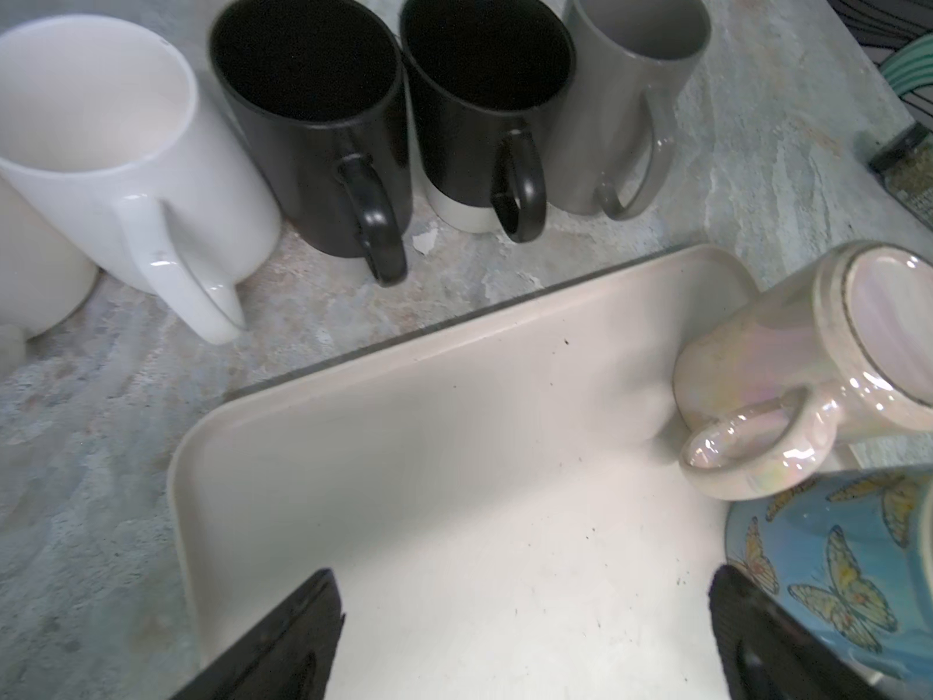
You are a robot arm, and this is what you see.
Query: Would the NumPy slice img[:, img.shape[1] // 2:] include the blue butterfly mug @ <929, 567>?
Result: Yes
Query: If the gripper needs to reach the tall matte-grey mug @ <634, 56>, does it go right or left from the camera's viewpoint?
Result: Right
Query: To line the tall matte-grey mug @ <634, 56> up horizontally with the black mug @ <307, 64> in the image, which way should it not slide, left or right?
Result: Right
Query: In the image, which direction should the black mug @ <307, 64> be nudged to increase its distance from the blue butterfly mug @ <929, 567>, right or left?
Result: Left
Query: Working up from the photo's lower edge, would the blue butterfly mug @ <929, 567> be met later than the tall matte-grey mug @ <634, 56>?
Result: No
